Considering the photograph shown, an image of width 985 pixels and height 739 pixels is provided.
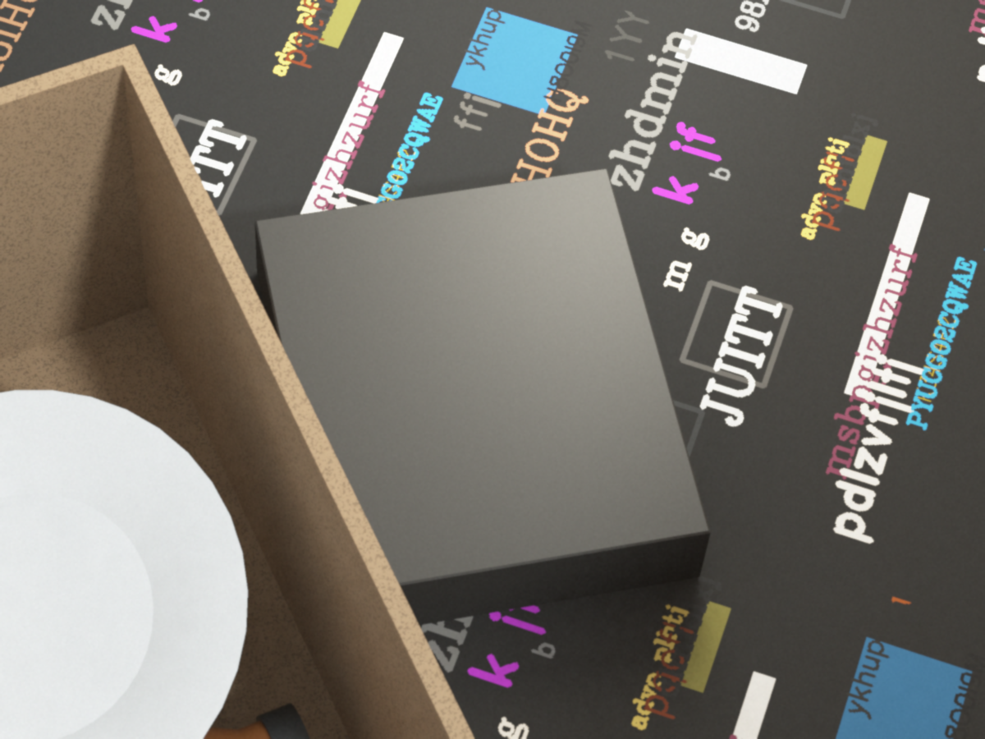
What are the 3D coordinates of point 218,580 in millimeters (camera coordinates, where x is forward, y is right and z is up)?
(1003, -97, -75)

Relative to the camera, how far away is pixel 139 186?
43.05 inches

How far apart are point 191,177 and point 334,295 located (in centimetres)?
14.4

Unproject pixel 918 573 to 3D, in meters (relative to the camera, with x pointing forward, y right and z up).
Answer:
(1.135, 0.171, -0.082)

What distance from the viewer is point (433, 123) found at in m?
1.24

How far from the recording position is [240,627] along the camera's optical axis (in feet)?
3.27

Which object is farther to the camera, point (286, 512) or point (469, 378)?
point (469, 378)

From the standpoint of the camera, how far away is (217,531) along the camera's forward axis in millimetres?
1007

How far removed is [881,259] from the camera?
3.976 ft

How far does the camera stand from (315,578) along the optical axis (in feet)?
3.38

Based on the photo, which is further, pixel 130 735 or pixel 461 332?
pixel 461 332

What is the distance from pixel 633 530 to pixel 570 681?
0.212 ft

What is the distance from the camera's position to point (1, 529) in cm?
102.4

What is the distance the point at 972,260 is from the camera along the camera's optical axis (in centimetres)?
121.4

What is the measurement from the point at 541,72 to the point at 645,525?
0.827 ft

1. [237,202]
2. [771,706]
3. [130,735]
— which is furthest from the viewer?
[237,202]

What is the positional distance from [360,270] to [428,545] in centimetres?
12.8
